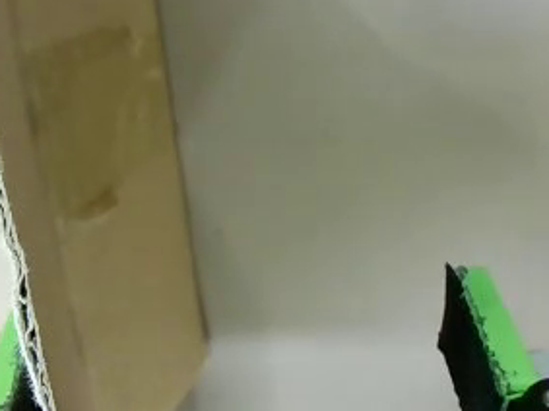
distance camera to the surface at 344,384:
31.0 cm
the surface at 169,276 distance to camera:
27.9 cm
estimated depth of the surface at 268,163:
28.5 cm
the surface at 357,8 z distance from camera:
25.5 cm
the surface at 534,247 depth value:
26.7 cm
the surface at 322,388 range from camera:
31.4 cm
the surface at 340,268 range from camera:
29.2 cm
